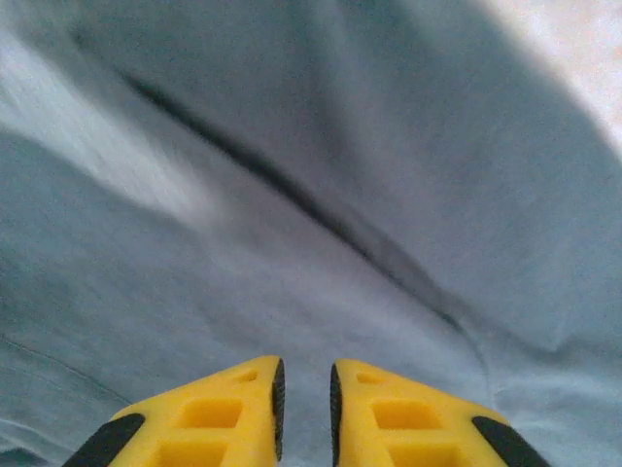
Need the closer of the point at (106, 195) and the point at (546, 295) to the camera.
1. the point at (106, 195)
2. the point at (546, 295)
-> 1
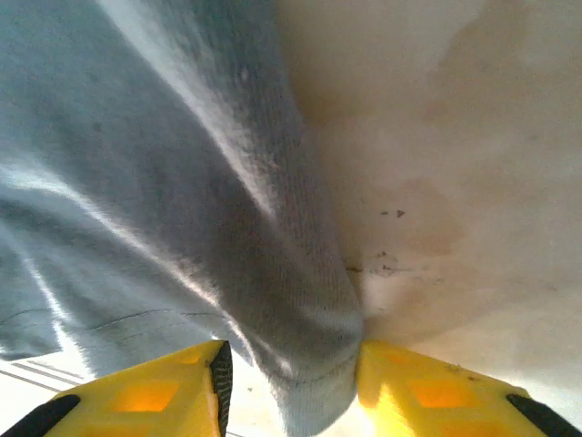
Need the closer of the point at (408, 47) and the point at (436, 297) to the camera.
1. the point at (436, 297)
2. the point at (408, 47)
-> 2
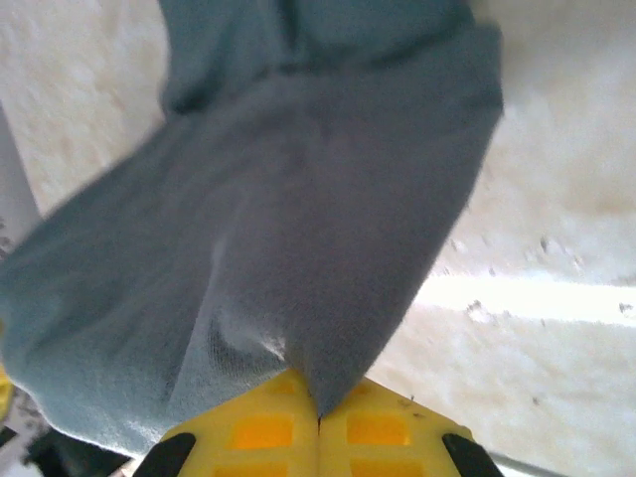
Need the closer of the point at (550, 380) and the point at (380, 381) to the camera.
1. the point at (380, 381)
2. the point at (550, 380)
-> 2
